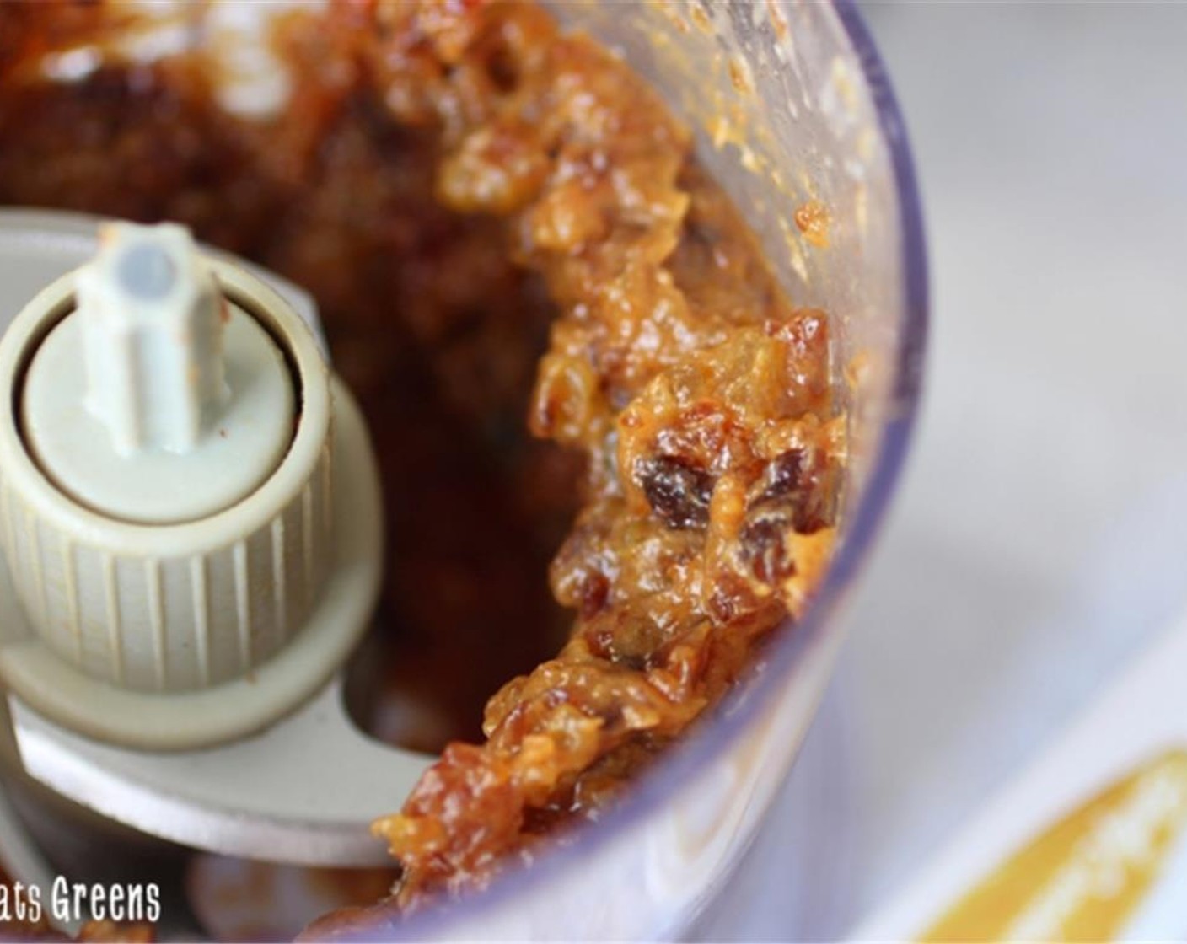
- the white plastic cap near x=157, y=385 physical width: 3.1 cm
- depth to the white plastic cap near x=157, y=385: 28.6 cm
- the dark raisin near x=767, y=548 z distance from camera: 29.2 cm
